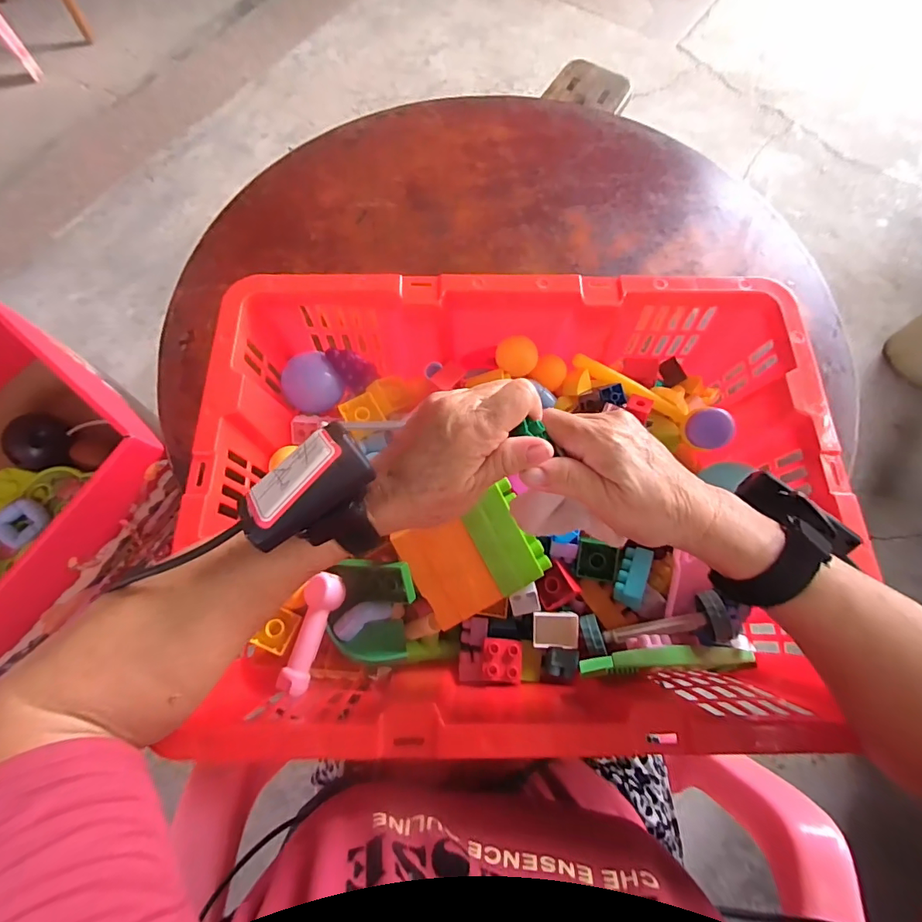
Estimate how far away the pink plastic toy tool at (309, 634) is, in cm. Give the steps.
Edge pixels: (331, 574), (284, 691)
Physical span across the view: about 9.9 cm
Span in the image = sqrt((331 - 284)^2 + (691 - 574)^2) = 126 px
Focal length: about 470 px
Distance from the camera = focal length * physical span / span in the image = 470 * 9.9 / 126 = 36.9 cm
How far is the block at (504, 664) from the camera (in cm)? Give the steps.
Edge pixels: (501, 638), (501, 684)
Physical span across the view: about 3.8 cm
Span in the image = 684 - 638 = 46 px
Distance from the camera = focal length * physical span / span in the image = 470 * 3.8 / 46 = 38.8 cm
